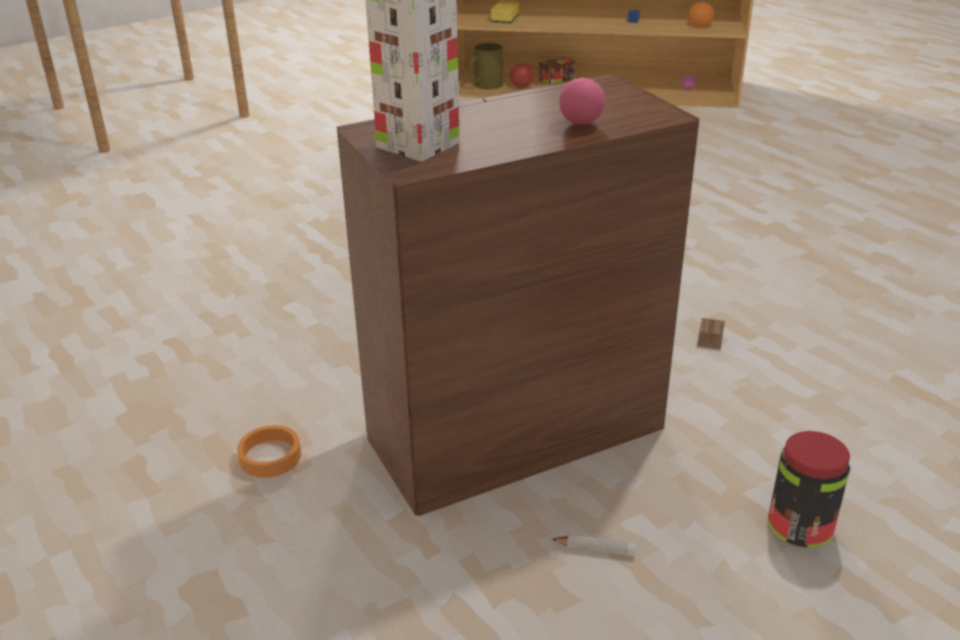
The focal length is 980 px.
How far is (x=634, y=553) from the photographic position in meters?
1.27

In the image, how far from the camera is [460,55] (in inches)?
111.45

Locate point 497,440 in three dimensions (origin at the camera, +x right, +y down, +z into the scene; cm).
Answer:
(2.4, 16.6, 134.7)

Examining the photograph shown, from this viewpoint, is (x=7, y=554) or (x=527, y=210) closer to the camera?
(x=527, y=210)

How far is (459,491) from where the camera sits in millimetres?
1362

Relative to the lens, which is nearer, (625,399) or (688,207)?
(688,207)

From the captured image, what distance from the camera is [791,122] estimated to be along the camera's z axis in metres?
2.54

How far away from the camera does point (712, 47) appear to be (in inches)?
109.51

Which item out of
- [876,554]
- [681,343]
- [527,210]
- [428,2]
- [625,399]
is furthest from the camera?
[681,343]

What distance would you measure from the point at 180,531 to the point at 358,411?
338 millimetres

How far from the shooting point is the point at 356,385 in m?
1.61

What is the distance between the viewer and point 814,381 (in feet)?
5.24

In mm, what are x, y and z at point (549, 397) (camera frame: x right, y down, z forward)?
(96, 107, 1352)

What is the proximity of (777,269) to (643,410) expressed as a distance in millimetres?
608

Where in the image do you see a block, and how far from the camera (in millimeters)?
[711, 333], 1667 millimeters

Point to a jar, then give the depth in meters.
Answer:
[809,488], 1.231 meters

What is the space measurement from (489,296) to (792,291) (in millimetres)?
848

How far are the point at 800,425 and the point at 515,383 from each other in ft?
1.62

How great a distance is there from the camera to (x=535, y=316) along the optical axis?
126.6 centimetres
